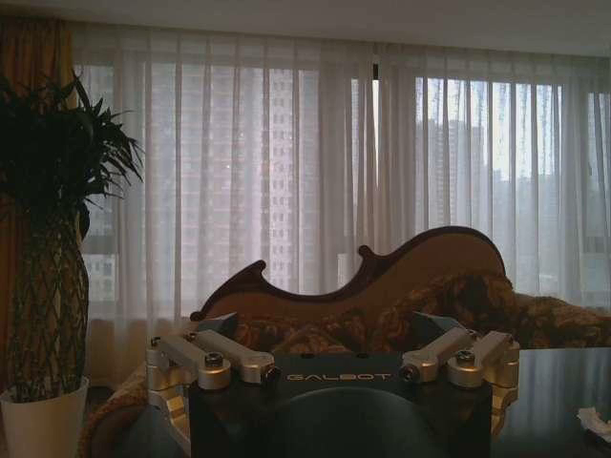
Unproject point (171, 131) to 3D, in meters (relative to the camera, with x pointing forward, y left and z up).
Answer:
(2.483, 0.891, 0.678)

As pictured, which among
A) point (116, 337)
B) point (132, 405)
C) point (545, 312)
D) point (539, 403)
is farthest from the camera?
point (116, 337)

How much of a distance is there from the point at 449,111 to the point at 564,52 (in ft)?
2.69

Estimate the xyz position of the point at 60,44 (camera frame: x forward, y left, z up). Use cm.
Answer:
(227.8, 149.7, 115.6)

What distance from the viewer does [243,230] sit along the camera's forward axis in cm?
253.9

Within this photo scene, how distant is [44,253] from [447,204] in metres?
2.47

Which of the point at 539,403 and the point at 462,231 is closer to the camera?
the point at 539,403

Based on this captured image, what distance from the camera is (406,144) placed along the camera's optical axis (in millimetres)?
2708

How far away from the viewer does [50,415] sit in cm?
159.3

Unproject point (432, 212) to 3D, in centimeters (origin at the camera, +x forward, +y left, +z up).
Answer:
(273.2, -92.3, 15.4)

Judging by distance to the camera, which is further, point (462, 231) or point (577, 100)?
point (577, 100)

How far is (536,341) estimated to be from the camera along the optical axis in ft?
5.27

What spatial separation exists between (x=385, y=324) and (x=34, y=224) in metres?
1.64

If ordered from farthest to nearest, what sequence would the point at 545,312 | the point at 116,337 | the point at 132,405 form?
the point at 116,337
the point at 545,312
the point at 132,405

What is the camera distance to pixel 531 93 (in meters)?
2.83

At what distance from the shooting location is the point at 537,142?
2.83 meters

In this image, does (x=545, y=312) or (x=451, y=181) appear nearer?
(x=545, y=312)

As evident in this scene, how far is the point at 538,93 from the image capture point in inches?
111.83

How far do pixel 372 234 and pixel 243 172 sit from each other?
993 mm

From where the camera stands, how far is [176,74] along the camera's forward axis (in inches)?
97.82

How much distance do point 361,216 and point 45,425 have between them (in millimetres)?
2064

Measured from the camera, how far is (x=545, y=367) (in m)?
0.66

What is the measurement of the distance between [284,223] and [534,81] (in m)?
2.19
